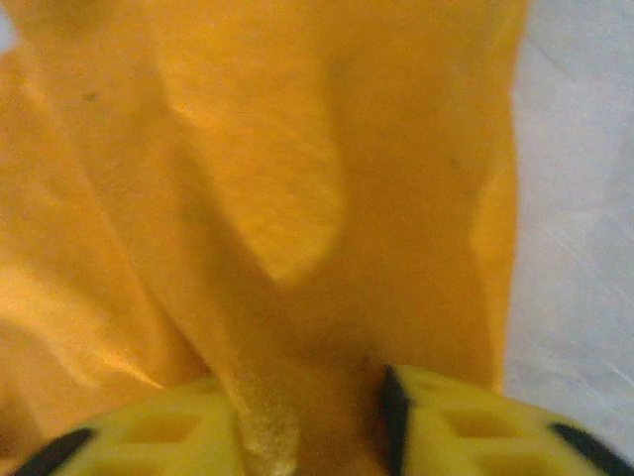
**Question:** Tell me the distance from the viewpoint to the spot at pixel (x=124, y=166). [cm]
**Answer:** 10.4cm

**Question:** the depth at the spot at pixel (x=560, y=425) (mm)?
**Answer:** 62mm

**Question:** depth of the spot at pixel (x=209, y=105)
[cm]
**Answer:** 9.8cm

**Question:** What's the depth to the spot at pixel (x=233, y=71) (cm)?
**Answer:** 9.6cm

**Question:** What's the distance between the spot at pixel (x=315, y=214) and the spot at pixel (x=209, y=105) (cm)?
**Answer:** 3.9cm

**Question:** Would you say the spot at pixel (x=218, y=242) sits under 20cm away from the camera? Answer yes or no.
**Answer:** yes

